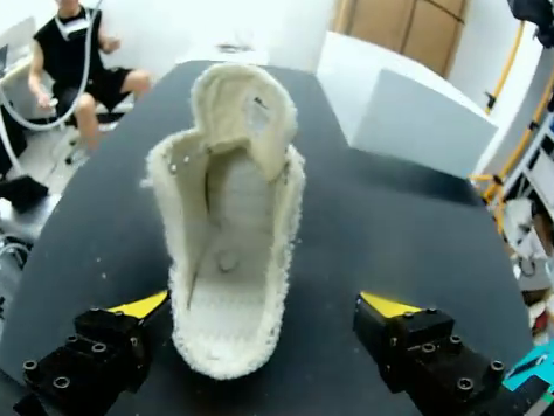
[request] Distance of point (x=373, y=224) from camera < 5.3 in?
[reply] No.
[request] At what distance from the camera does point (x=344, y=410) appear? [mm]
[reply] Close to 134 mm.
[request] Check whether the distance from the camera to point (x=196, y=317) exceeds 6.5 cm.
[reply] Yes.
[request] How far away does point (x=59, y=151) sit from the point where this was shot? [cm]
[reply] Maybe 128 cm.
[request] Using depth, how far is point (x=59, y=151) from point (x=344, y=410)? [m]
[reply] They're about 2.10 m apart.
